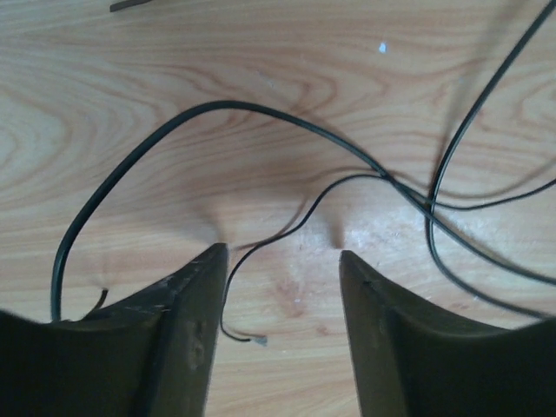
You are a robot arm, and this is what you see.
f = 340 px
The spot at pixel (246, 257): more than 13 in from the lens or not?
No.
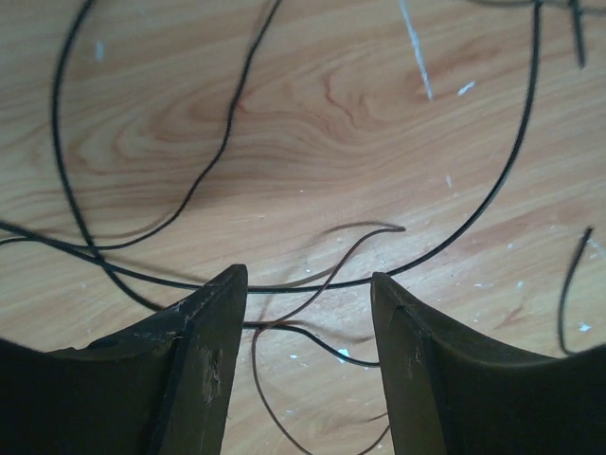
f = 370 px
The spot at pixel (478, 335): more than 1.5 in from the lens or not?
Yes.
